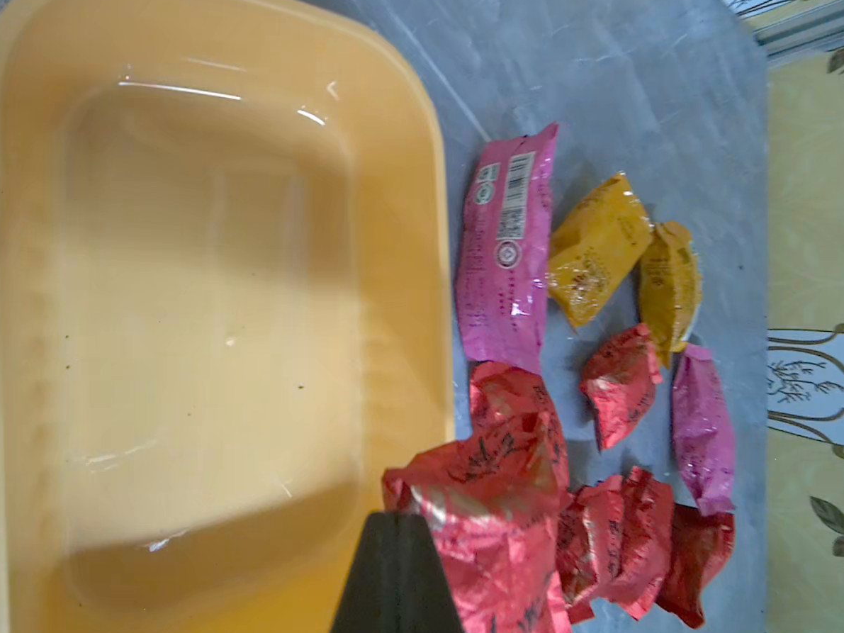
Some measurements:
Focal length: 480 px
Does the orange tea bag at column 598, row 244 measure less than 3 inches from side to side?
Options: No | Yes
Yes
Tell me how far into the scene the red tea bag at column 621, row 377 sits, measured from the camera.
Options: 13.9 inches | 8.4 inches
13.9 inches
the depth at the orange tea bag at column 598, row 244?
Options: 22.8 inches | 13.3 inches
13.3 inches
